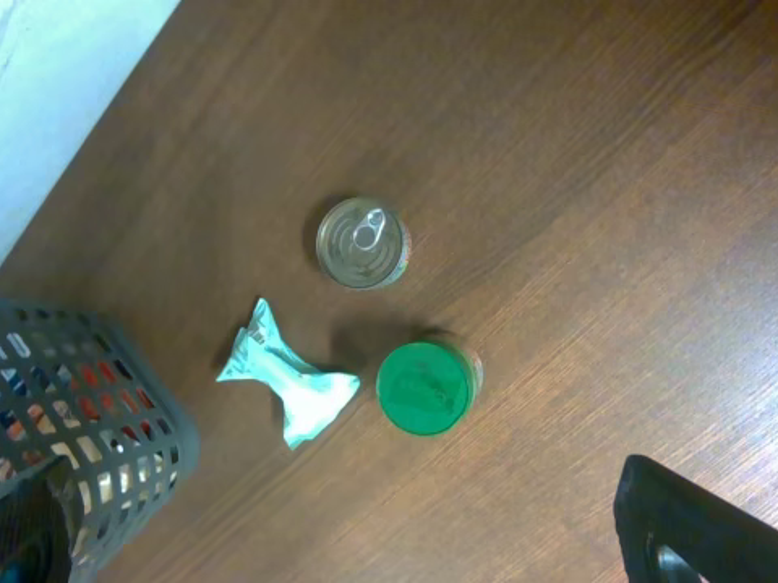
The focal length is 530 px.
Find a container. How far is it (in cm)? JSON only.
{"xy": [362, 234], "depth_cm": 43.4}
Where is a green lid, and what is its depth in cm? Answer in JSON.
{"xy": [427, 389], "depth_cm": 36.5}
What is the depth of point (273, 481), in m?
0.499
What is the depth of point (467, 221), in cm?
43.6
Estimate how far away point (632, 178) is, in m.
0.394
